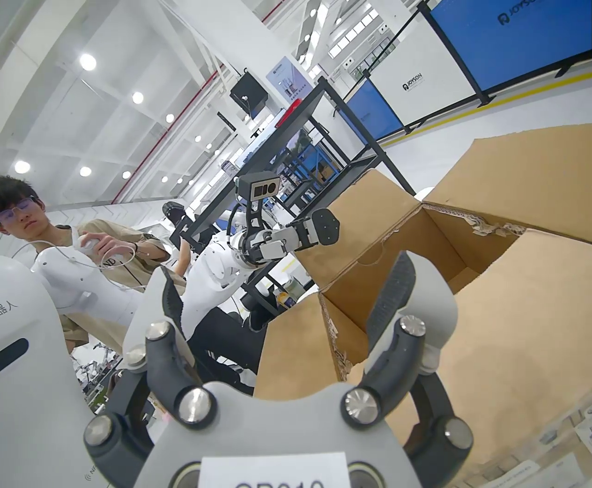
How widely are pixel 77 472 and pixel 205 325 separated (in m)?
0.663

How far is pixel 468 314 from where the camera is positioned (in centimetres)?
18.3

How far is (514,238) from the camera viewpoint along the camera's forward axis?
0.706ft

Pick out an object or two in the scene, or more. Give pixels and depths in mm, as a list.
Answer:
- box [508,300]: 164 mm

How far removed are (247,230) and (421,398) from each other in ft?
1.113

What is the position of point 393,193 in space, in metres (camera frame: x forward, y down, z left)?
(0.399, -0.091, -0.188)

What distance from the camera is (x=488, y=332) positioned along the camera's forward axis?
0.161 m

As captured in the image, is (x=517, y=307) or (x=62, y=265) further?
(x=62, y=265)

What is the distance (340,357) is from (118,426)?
254 millimetres

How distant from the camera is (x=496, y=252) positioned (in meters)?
0.268

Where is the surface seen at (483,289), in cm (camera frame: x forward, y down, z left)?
(18.7, 3.9, -16.9)

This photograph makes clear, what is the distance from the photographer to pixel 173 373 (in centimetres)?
6.7

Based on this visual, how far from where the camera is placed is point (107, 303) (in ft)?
1.611

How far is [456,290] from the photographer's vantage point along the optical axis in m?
0.367

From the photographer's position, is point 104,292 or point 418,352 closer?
point 418,352

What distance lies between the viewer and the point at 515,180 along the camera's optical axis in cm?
22.0

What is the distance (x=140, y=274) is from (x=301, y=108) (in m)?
0.877

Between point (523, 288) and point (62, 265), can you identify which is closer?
point (523, 288)
